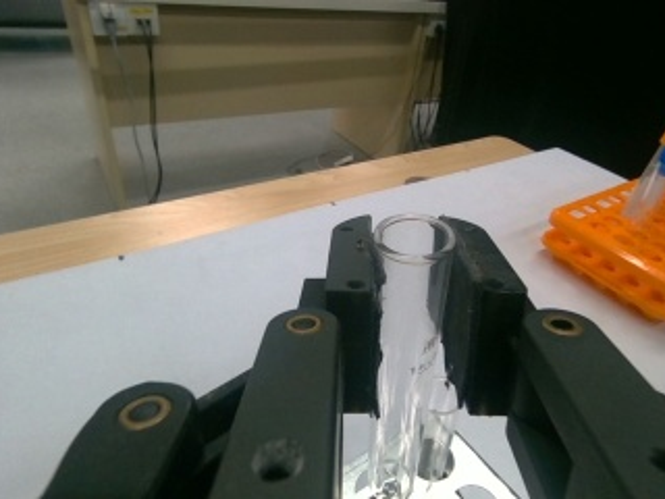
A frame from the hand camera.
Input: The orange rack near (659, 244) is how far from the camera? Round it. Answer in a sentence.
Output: The camera is separated from the orange rack near (659, 244) by 14 in.
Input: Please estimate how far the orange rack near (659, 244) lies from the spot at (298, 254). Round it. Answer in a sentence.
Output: The orange rack near (659, 244) and the spot at (298, 254) are 12 in apart.
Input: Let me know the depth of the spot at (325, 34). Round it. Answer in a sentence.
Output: From the look of it, the spot at (325, 34) is 62 in from the camera.
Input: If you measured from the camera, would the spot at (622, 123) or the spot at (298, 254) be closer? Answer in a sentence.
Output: Between the spot at (622, 123) and the spot at (298, 254), the one that comes first in depth is the spot at (298, 254).
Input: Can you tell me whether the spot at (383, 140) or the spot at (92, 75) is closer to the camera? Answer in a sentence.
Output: Between the spot at (92, 75) and the spot at (383, 140), the nearer to the camera turns out to be the spot at (92, 75).
